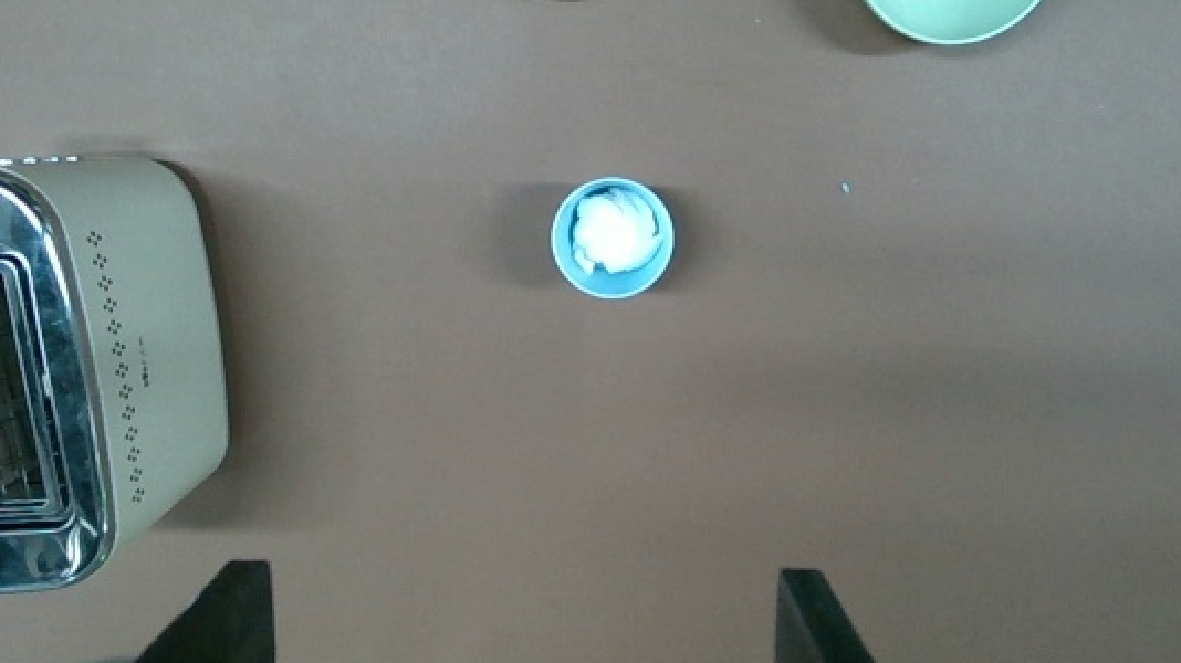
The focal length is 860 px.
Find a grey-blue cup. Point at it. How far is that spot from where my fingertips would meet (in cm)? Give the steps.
Where the fingertips would meet: at (526, 614), depth ~ 16.4 cm
Grey-blue cup: at (604, 286), depth ~ 56.7 cm
Ahead = object depth - fingertip depth = 56.7 - 16.4 = 40.3 cm
Right of the fingertips ~ 2.7 cm
Down from the fingertips ~ -6.5 cm
Total distance = sqrt(ahead**2 + right**2 + down**2) = sqrt(40.3**2 + 2.7**2 + (-6.5)**2) = 40.9 cm
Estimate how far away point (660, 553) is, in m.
0.67
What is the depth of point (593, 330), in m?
0.64
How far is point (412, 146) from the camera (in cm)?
61.9
